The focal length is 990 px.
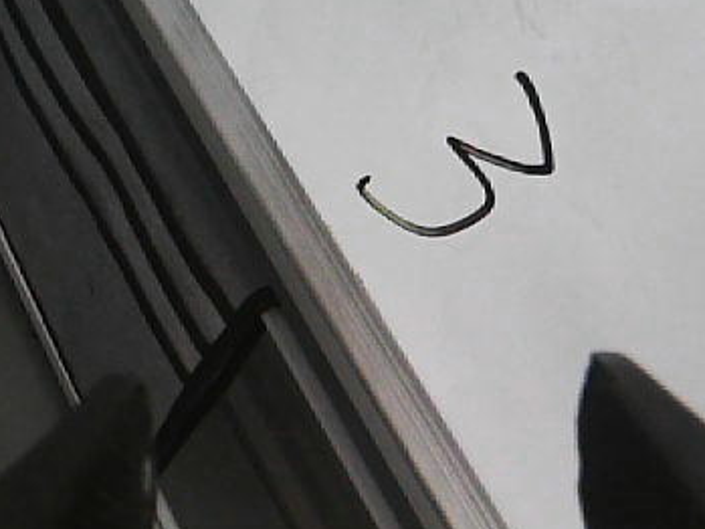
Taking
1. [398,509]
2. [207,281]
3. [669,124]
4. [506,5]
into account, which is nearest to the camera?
[669,124]

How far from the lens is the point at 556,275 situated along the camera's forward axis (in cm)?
35.0

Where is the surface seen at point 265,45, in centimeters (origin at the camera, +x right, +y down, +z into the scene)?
(-3.7, -9.2, 40.9)

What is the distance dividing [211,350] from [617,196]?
27.6cm

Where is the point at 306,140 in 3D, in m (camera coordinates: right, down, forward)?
(-0.019, -0.050, 0.399)

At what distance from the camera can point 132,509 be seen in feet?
0.340

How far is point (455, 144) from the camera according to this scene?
369 mm

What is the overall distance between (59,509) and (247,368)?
0.470 metres

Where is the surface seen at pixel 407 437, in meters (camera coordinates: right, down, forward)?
(0.020, 0.063, 0.375)

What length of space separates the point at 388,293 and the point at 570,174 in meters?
0.083

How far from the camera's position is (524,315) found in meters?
0.356

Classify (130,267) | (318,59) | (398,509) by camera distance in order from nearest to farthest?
1. (318,59)
2. (398,509)
3. (130,267)

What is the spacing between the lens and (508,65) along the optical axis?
360 millimetres

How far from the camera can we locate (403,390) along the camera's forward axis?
0.376m

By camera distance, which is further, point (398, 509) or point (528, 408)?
point (398, 509)

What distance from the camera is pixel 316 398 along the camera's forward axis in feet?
1.631

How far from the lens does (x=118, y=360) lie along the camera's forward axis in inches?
25.99

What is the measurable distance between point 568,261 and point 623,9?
0.091m

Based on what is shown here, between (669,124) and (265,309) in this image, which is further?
(265,309)

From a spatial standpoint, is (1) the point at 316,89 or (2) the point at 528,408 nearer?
(2) the point at 528,408

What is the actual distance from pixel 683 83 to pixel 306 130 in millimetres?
149

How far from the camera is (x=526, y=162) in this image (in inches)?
14.01

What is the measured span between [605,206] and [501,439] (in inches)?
3.55
